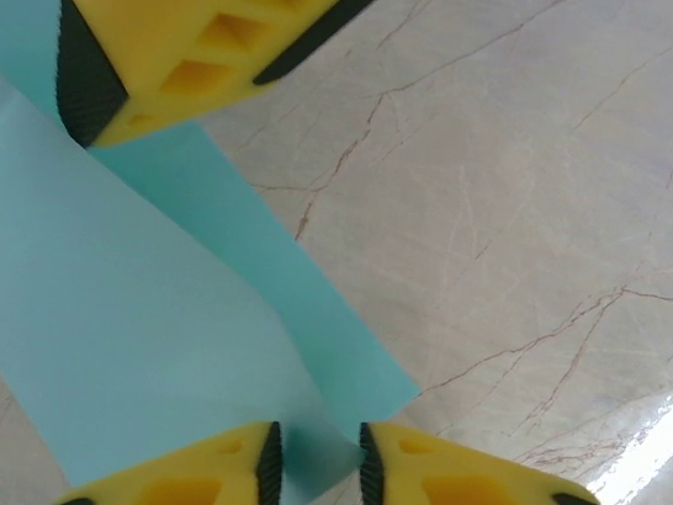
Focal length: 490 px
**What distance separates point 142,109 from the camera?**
The depth is 8.1 centimetres.

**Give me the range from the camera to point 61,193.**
Roughly 14.9 centimetres from the viewpoint.

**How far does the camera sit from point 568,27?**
About 14.6 centimetres from the camera.

